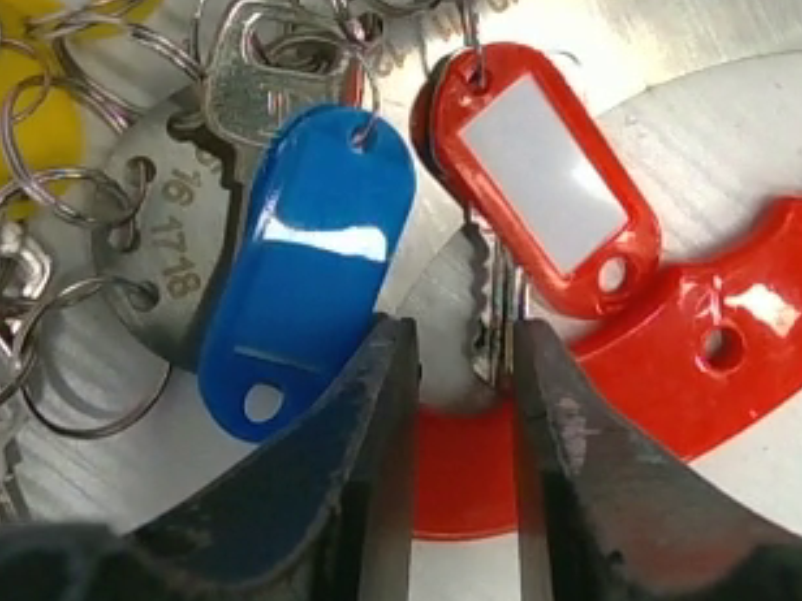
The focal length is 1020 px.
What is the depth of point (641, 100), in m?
0.161
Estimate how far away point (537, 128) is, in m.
0.152
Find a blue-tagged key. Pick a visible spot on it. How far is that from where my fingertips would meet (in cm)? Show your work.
Where the fingertips would meet: pixel (460, 340), depth: about 14.9 cm
Blue-tagged key: pixel (331, 196), depth: about 14.1 cm
Ahead = object depth - fingertip depth = 14.1 - 14.9 = -0.8 cm
Right of the fingertips: about -1.8 cm
Down from the fingertips: about -2.1 cm
Total distance = sqrt(ahead^2 + right^2 + down^2) = sqrt((-0.8)^2 + (-1.8)^2 + (-2.1)^2) = 2.9 cm
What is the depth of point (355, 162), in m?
0.142
